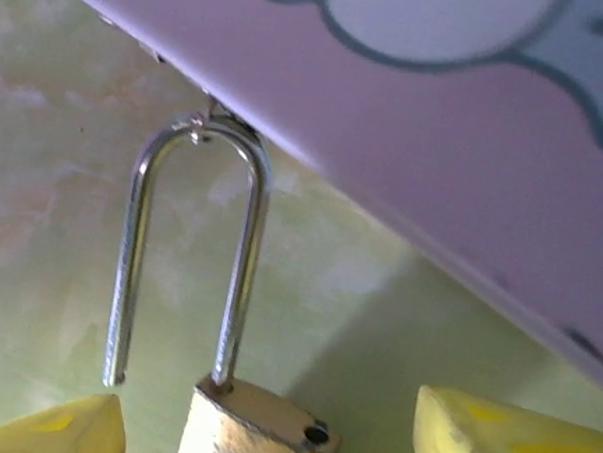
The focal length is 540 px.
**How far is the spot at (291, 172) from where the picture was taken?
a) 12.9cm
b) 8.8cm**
a) 12.9cm

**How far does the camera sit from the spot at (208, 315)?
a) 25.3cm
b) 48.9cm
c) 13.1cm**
c) 13.1cm

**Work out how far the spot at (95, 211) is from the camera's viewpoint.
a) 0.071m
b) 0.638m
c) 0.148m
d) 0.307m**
c) 0.148m

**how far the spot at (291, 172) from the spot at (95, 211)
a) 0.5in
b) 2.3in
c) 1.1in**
b) 2.3in

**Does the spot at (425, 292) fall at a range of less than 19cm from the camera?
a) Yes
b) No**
a) Yes

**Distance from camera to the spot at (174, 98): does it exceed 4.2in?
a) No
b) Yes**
b) Yes

